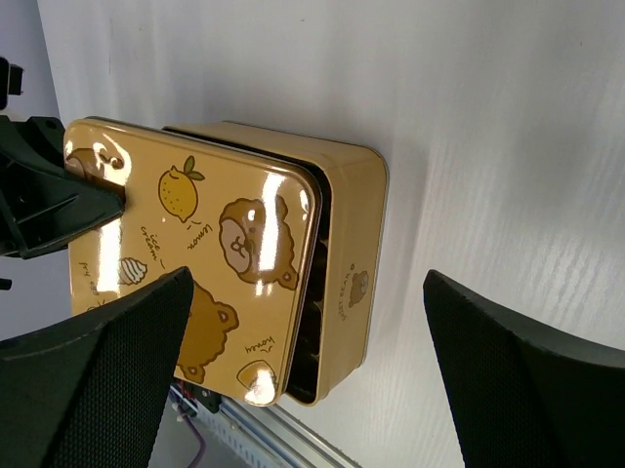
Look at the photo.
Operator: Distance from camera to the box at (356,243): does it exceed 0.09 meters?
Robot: yes
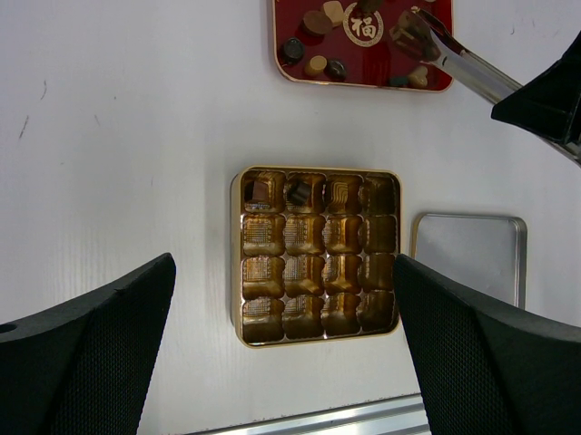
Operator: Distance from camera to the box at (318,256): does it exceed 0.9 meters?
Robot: no
